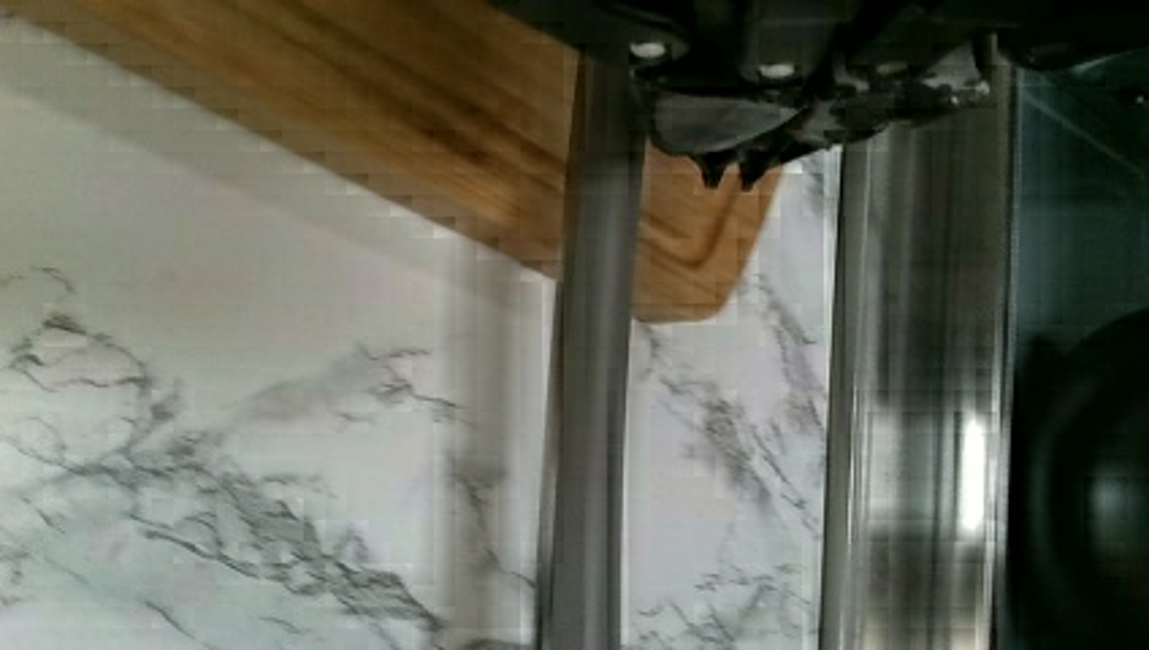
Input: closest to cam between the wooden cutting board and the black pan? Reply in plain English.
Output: The wooden cutting board is in front.
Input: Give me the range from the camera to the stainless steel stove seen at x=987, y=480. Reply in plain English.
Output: It's roughly 296 mm from the lens.
